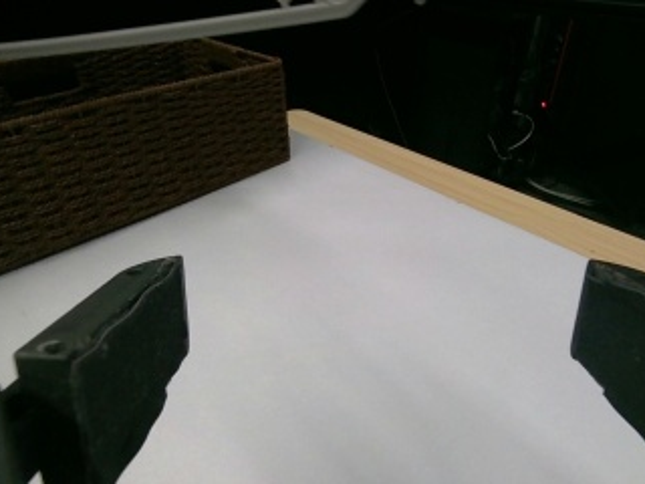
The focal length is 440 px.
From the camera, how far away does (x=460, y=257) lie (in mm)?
385

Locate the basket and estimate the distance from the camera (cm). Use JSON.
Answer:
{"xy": [81, 152], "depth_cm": 38.9}

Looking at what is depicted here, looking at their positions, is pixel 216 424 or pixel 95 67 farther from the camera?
pixel 95 67

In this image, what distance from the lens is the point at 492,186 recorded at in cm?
51.8

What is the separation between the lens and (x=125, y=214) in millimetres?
436

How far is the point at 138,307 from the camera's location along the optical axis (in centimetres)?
7.5

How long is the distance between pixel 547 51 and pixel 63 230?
1685mm

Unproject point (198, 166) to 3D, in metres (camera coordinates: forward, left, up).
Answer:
(0.466, 0.130, 0.080)

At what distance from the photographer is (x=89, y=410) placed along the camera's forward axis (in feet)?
0.206

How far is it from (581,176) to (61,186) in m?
1.640

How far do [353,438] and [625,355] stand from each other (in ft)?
0.681

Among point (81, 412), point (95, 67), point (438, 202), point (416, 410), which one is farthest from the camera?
point (95, 67)

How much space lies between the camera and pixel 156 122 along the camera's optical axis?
1.378 ft

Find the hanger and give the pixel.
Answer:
(140,33)

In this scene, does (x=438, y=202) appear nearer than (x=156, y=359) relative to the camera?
No

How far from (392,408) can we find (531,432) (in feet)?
0.269

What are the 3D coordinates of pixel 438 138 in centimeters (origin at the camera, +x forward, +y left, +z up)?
(152.6, -40.8, 36.4)

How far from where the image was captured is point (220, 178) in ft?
1.604

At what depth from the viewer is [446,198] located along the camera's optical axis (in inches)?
18.19
